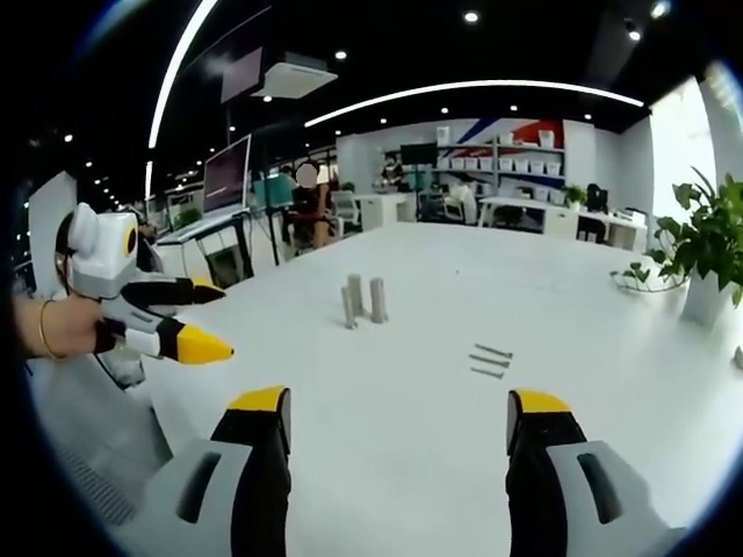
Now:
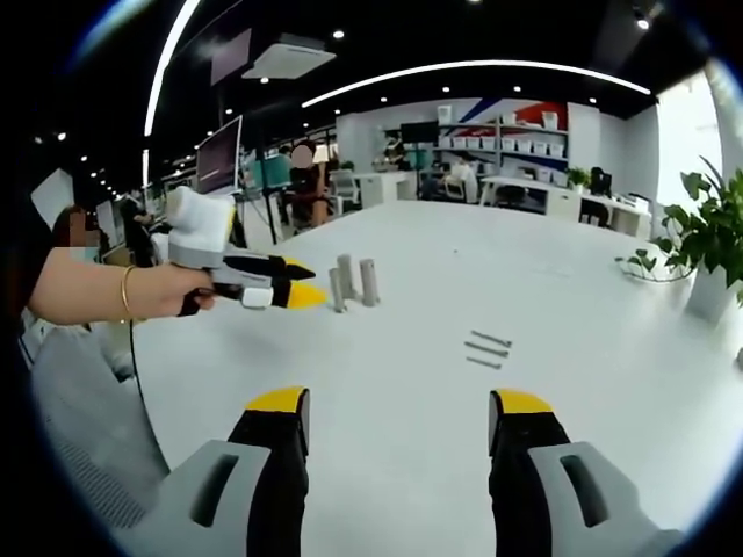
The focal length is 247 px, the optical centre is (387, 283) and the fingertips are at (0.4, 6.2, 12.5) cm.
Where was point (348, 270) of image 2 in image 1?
[359, 289]
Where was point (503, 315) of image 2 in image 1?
[503, 329]
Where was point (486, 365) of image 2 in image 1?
[489, 375]
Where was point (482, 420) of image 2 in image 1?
[492, 424]
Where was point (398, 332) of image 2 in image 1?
[407, 346]
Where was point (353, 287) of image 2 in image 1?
[362, 305]
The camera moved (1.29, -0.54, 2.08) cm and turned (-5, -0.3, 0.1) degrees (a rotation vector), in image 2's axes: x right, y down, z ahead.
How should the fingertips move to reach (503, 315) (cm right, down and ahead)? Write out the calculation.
Match in image 1: (503, 329)
Lens distortion: small
With the camera's turn undone = (503, 329) rotated by (5, 0.3, -0.1) degrees = (503, 307)
Shift in y = 307 - 315 = -8 px, too small to triangulate
Depth ≈ 30.3 cm
Right of the camera ≈ 15.5 cm
Down from the camera ≈ 4.3 cm
From the fingertips = (right, down, depth) - fingertips = (15.5, 4.3, 30.3) - (0.4, 6.2, 12.5) = (15.1, -1.9, 17.8) cm
Would closing now pinch that exact spot? no
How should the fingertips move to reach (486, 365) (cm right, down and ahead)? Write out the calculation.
Match in image 1: (489, 375)
Lens distortion: too large to triangulate
Depth ≈ 23.1 cm
Right of the camera ≈ 10.3 cm
Down from the camera ≈ 8.5 cm
From the fingertips = (right, down, depth) - fingertips = (10.3, 8.5, 23.1) - (0.4, 6.2, 12.5) = (9.9, 2.3, 10.6) cm
Would closing now pinch that exact spot? no
